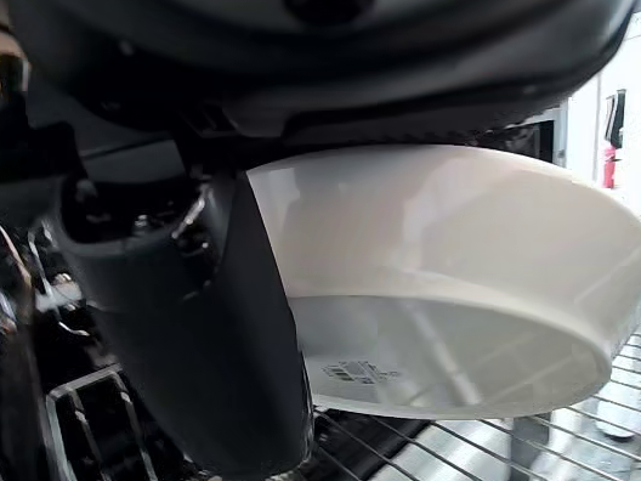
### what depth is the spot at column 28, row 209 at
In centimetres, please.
11.7 centimetres

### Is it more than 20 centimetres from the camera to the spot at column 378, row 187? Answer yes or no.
no

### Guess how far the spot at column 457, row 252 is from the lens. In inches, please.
3.3 inches

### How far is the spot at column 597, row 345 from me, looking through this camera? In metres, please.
0.097 metres

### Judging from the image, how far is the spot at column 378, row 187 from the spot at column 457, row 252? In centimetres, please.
2.3 centimetres

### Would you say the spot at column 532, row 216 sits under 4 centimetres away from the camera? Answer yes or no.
no

